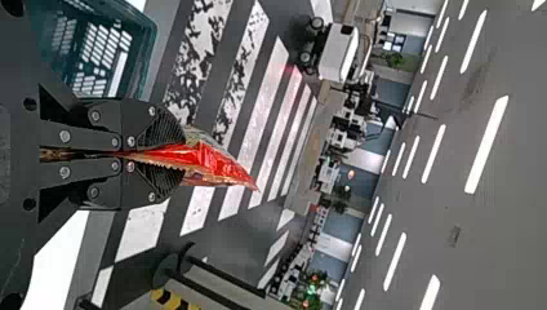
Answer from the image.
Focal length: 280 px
Taking depth into account, the surface at (244, 249) and the surface at (448, 175) are 3.56 m apart.
From where the picture was taken, the surface at (244, 249) is about 4.72 m away.
Judging by eye, the surface at (505, 35) is 4.18 m from the camera.
From the lens, the surface at (523, 271) is about 2.16 m away.
From where the picture was taken, the surface at (275, 159) is about 4.66 m away.
The surface at (437, 72) is at a depth of 8.17 m.
From the viewpoint of this photo, the surface at (520, 284) is 2.14 m away.
The surface at (448, 175) is at a depth of 4.48 m.
